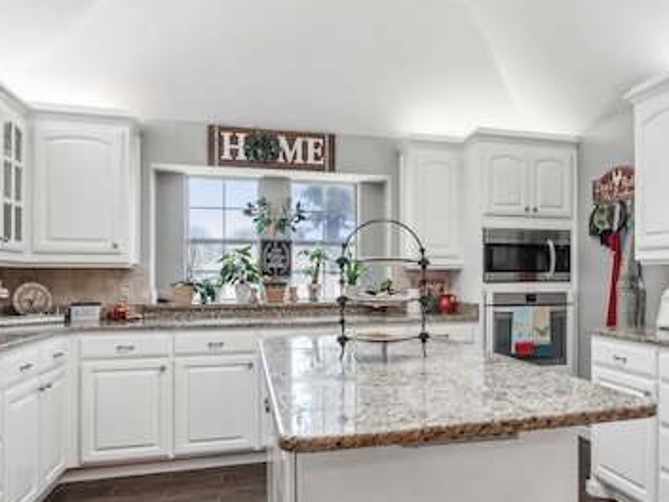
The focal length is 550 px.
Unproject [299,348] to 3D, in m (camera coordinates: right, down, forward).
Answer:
(-0.12, 0.39, 2.24)

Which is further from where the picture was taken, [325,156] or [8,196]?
[325,156]

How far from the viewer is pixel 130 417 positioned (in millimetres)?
3574

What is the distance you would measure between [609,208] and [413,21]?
1.90 meters

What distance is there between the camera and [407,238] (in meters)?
4.29

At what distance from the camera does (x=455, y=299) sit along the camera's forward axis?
4.26m

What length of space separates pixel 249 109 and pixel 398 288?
1.76m

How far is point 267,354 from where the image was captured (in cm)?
211

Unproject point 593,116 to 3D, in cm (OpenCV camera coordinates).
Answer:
(192, -99, 387)

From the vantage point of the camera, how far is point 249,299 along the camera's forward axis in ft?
14.1

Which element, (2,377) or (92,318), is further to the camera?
(92,318)

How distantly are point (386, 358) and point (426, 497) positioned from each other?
70 centimetres

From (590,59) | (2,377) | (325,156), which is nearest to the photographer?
(2,377)

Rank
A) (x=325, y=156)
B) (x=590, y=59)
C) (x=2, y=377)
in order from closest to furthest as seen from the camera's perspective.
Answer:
1. (x=2, y=377)
2. (x=590, y=59)
3. (x=325, y=156)

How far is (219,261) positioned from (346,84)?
5.44 ft

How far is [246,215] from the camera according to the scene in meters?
4.59

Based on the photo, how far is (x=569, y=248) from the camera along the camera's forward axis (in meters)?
4.03

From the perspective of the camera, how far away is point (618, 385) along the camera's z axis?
2612 mm

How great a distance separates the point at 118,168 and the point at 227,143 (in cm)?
81

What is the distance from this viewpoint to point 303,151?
14.7ft

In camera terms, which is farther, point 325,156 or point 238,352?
point 325,156

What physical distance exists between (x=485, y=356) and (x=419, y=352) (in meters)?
0.29

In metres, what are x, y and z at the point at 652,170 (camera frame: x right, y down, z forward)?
(1.73, -0.45, 2.79)
